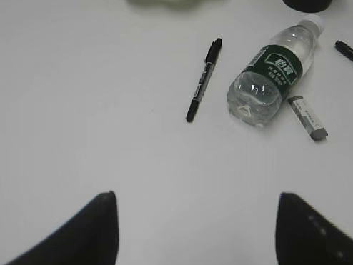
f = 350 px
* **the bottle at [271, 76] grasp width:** 56 mm
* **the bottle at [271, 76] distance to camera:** 379 mm
